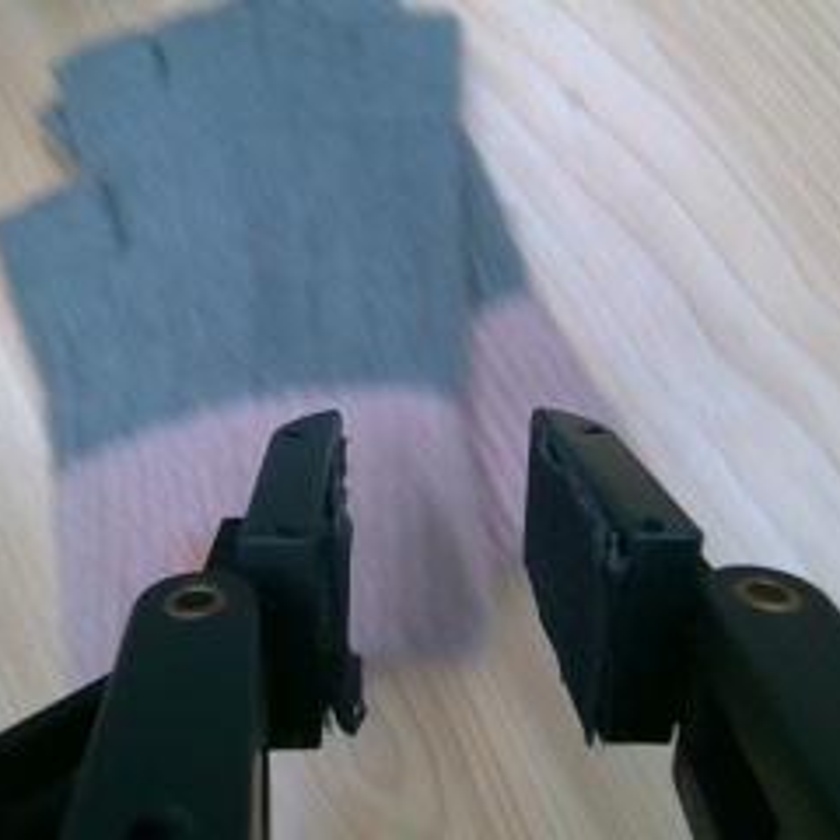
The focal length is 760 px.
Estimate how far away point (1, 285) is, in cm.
18.4
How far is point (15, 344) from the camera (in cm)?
18.1
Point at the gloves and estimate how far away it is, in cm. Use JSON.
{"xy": [281, 225], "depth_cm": 17.5}
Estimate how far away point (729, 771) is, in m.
0.065
